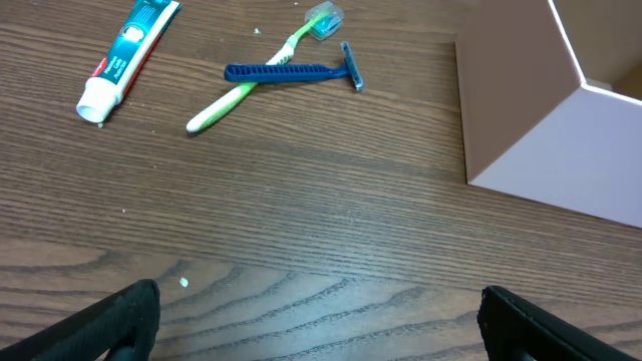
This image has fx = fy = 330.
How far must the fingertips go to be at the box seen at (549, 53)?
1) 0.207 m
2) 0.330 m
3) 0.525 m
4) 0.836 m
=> 1
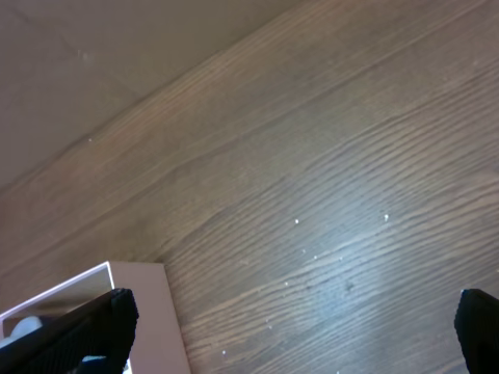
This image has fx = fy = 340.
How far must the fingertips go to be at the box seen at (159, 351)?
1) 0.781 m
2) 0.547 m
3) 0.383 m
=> 3
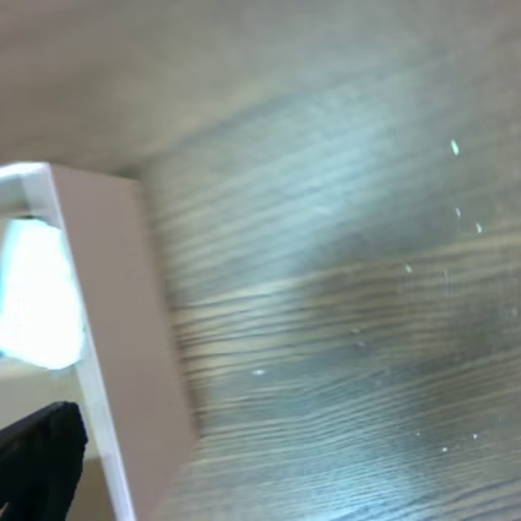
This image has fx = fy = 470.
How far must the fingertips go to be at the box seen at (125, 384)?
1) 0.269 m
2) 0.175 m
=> 2
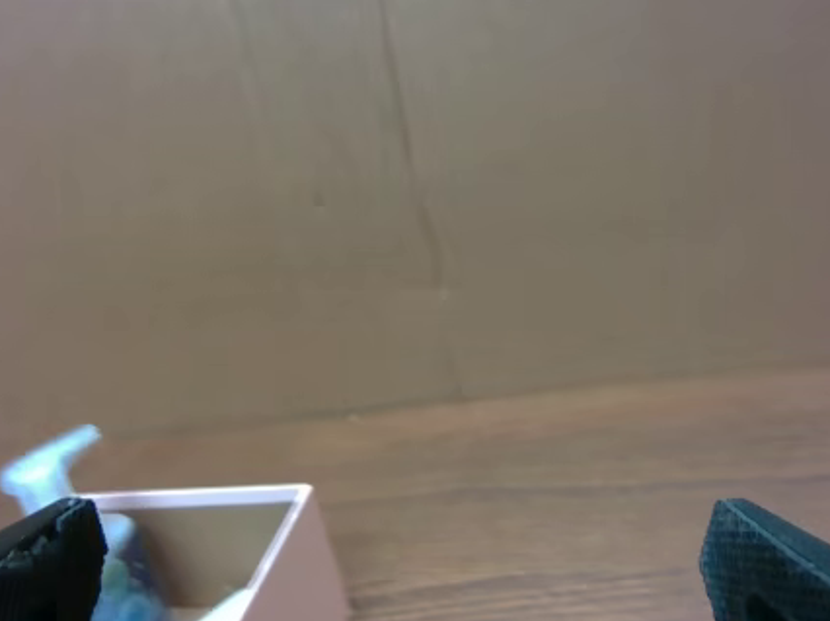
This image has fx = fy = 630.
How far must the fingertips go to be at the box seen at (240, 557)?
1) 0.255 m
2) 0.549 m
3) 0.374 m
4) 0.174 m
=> 3
